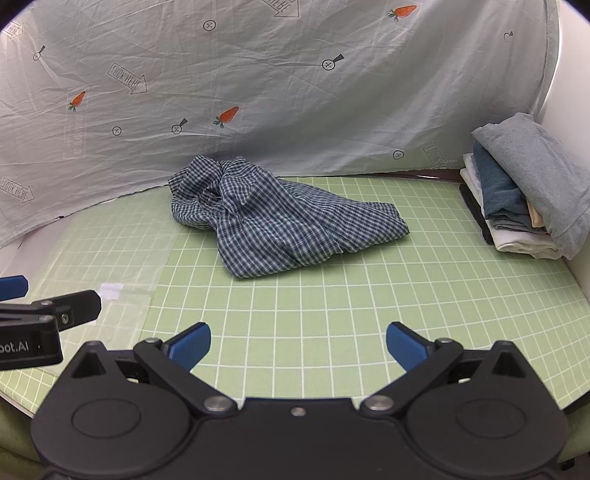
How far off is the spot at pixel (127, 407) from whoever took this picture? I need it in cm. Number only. 4.6
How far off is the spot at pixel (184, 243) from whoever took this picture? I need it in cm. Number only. 51.8
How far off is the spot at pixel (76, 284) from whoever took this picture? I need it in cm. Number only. 42.9
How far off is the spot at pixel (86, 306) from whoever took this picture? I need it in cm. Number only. 11.9
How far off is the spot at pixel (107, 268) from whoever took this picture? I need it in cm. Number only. 46.6
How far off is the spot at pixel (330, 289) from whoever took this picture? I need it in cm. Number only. 43.9
